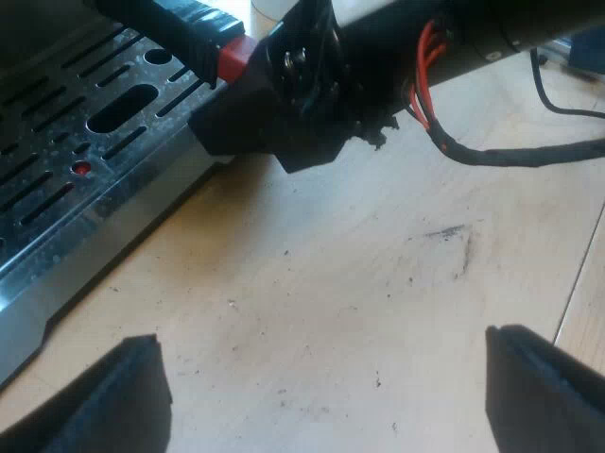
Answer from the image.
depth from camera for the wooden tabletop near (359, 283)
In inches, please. Roughly 15in.
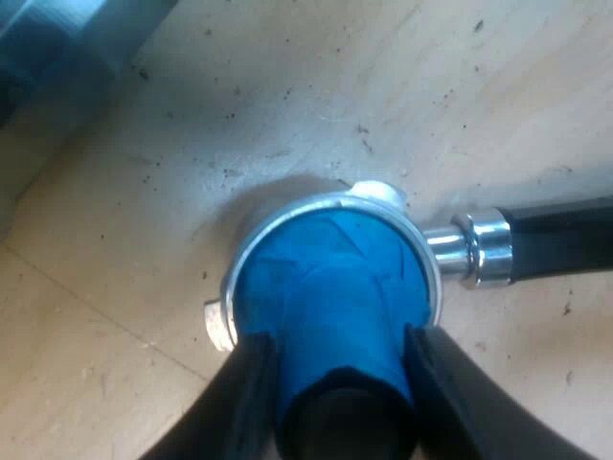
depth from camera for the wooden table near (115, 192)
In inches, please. Roughly 7in.
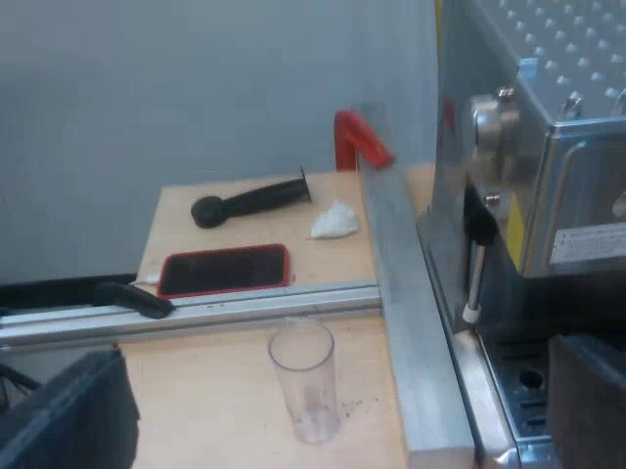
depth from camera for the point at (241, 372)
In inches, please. Roughly 23in.
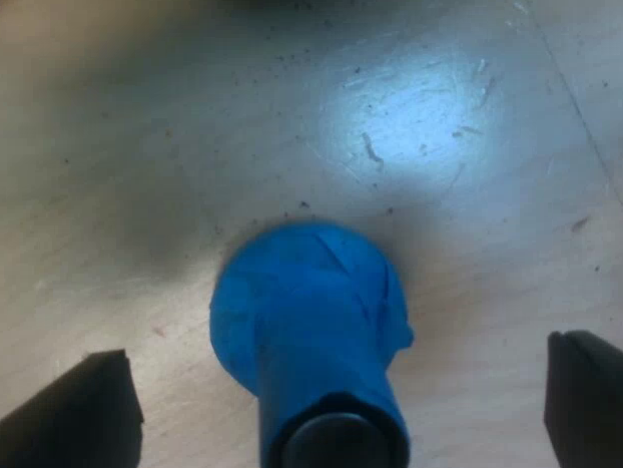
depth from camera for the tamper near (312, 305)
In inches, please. Roughly 5in.
